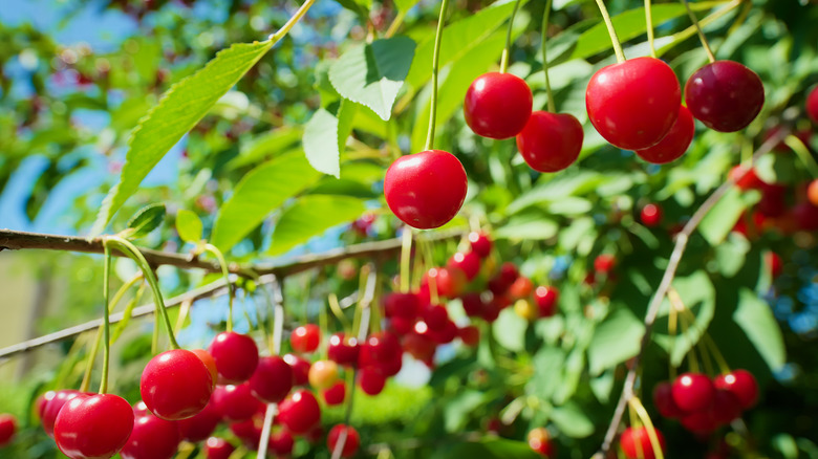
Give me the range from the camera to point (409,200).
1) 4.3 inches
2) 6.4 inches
2
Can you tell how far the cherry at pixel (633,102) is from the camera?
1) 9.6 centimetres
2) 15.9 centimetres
2
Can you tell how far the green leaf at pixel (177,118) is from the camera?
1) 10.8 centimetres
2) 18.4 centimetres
2
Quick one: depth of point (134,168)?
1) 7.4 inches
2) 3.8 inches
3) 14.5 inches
1
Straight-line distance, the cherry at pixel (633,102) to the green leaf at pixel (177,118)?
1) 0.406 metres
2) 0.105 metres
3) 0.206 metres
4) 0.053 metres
2
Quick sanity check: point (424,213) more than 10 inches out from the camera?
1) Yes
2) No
2
